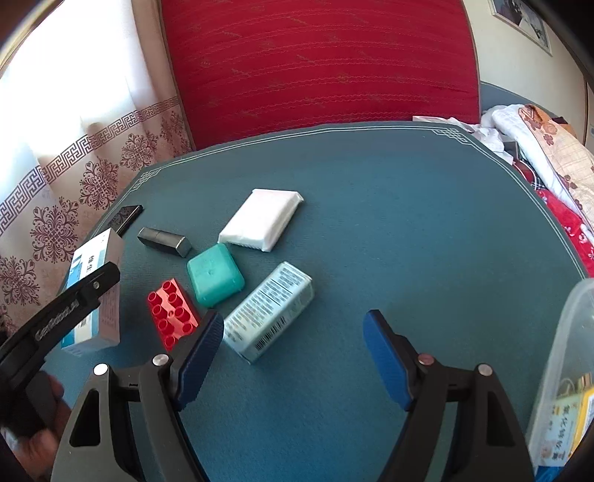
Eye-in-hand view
> I'm trying to figure out if the dark grey tube @ (165, 241) or the teal case @ (215, 276) is closer to the camera. Which?
teal case
> Distance of the green mat @ (408, 241) from the lens, in cm? No need to be exact.
17
> Give the 3D distance separating the pale blue medicine box @ (269, 309) and the green mat @ (408, 241). Use cm. No need to be exact.
12
> Would you say the white tissue pack @ (261, 218) or the red toy brick @ (170, 315) is farther from the camera?
white tissue pack
